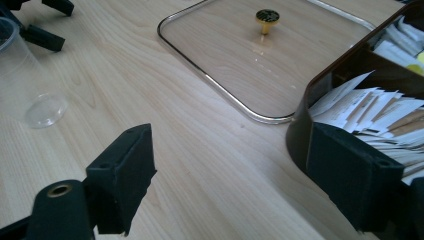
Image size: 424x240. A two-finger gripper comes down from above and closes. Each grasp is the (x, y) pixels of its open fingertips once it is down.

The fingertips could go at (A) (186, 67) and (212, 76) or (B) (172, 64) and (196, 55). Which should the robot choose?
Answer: B

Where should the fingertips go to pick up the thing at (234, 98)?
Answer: [[190, 75], [206, 65]]

